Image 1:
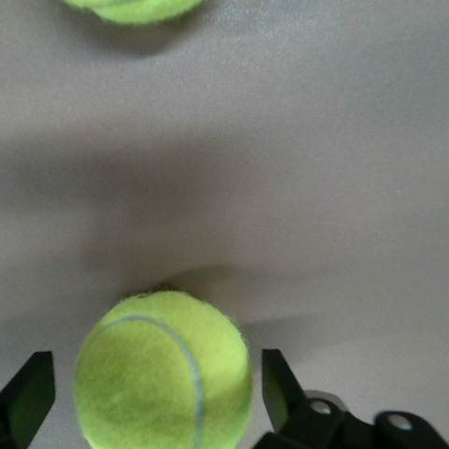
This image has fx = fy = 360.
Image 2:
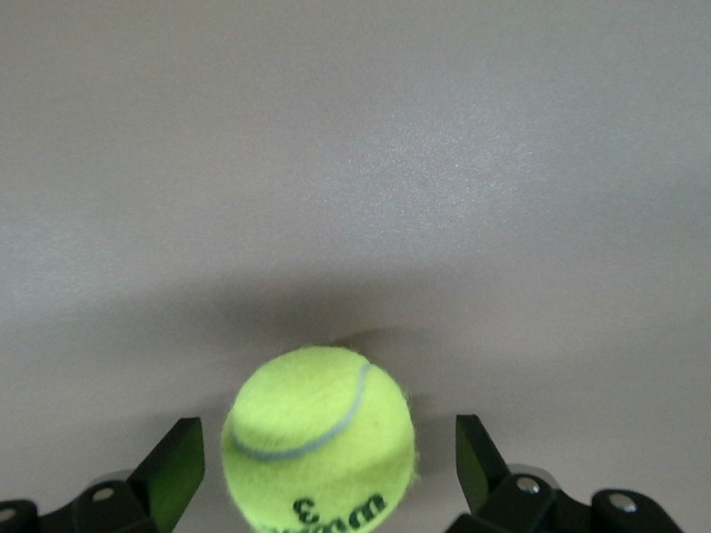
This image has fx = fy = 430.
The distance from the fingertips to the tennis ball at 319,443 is 36 millimetres.
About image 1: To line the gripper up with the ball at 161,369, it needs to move 4 millimetres to the right.
